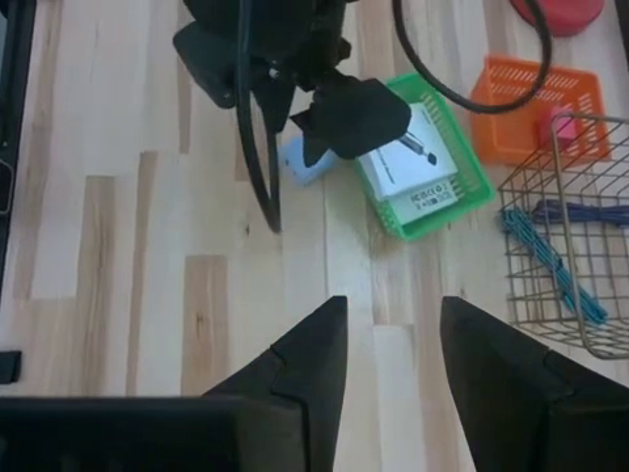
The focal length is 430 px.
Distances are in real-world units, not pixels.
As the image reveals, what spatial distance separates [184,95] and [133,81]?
4.9cm

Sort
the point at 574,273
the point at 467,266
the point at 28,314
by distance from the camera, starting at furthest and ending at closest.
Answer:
1. the point at 467,266
2. the point at 28,314
3. the point at 574,273

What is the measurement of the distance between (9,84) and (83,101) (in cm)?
6.2

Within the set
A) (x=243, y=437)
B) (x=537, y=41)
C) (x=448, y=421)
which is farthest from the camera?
(x=537, y=41)

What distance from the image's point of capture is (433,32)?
51.2 cm

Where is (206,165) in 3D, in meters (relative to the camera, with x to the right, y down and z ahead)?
(-0.104, -0.069, 0.428)

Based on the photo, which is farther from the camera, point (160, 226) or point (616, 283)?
point (616, 283)

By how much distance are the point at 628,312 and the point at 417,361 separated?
10.93 inches

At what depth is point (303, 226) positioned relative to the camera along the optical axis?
43.0 cm

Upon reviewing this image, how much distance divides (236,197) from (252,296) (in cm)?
9.9

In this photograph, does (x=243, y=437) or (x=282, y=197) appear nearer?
(x=243, y=437)

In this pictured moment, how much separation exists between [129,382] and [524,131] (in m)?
0.503

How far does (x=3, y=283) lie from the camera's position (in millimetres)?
377

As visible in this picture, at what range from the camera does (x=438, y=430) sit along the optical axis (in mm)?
404

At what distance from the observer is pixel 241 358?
0.392m

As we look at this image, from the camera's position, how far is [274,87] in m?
0.353

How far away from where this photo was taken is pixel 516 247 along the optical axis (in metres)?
0.463

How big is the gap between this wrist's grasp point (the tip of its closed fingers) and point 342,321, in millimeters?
23

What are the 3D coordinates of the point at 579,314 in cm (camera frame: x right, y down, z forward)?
(21.8, 6.4, 32.7)

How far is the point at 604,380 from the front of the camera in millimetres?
60

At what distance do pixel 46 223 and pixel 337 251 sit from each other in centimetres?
26.1

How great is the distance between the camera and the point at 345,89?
0.924 feet

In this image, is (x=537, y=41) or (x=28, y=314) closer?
(x=28, y=314)

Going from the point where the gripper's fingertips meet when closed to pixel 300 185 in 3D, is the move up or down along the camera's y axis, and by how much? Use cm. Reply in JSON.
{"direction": "up", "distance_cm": 7.1}

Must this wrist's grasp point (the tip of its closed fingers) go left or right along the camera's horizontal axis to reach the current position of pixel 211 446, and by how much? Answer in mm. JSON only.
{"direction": "left", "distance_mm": 30}

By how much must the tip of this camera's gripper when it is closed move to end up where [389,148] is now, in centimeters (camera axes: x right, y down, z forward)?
(4.9, -10.0, 28.3)

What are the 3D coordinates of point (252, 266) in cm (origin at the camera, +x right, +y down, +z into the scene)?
(-5.8, 2.9, 41.3)
